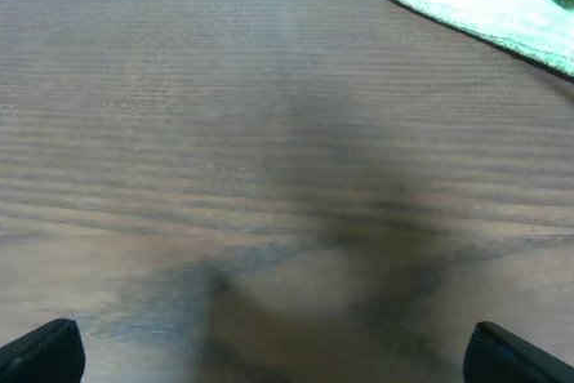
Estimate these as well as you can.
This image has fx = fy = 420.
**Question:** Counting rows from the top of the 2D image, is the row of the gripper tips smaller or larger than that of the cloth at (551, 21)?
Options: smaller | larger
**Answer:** larger

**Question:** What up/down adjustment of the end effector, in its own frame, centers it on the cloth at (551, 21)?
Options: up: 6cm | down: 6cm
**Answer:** up: 6cm

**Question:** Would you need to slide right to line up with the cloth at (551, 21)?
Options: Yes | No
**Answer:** Yes

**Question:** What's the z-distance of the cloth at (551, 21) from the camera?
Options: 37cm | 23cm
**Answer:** 23cm

